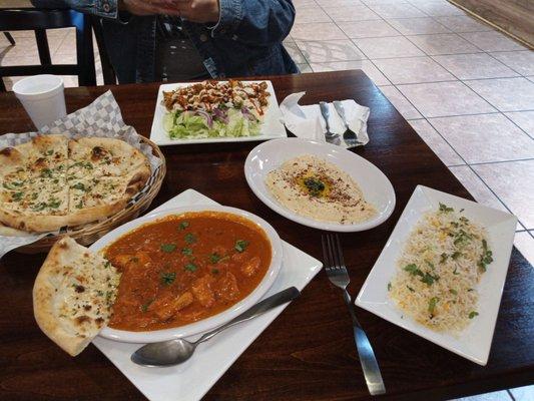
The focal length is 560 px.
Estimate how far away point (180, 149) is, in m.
0.84
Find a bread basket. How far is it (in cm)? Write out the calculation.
Pixel: (112, 221)
Opposite edges: (24, 253), (164, 174)
Size in pixels = sqrt((164 - 24)**2 + (253 - 174)**2) = 161 px
True size ~ 19.0 cm
Distance from the camera = focal length * true size / size in pixels = 560 * 19.0 / 161 = 66.1 cm
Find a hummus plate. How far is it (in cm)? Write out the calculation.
Pixel: (333, 158)
Opposite edges: (246, 160), (393, 203)
Size in pixels = sqrt((393 - 246)**2 + (203 - 160)**2) = 153 px
True size ~ 21.0 cm
Distance from the camera = focal length * true size / size in pixels = 560 * 21.0 / 153 = 76.9 cm
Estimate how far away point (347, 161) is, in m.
0.80
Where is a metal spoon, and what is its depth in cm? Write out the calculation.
Pixel: (187, 347)
Opposite edges: (137, 363), (300, 293)
Size in pixels = sqrt((300 - 137)**2 + (363 - 293)**2) = 177 px
True size ~ 16.9 cm
Distance from the camera = focal length * true size / size in pixels = 560 * 16.9 / 177 = 53.5 cm
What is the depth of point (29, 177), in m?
0.75
